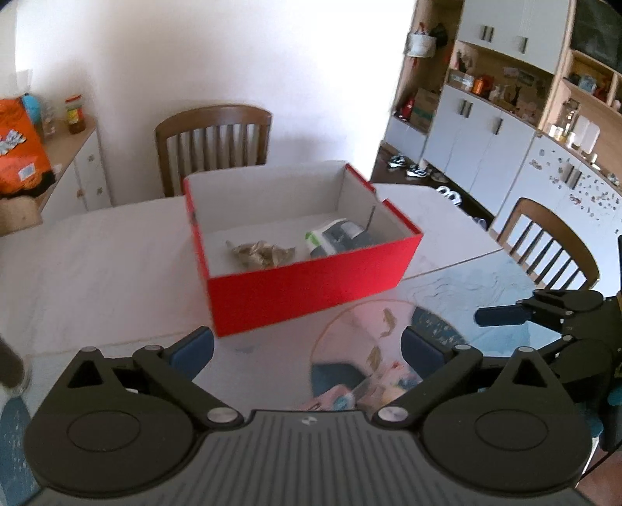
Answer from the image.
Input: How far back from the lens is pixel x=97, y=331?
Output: Depth: 29.9 centimeters.
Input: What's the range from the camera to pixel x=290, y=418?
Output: Close to 5.9 centimeters.
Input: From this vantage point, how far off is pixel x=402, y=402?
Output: It's about 6.4 centimeters away.
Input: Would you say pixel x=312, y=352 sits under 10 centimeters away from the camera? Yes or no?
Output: No
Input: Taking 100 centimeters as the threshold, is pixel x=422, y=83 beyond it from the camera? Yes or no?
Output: Yes
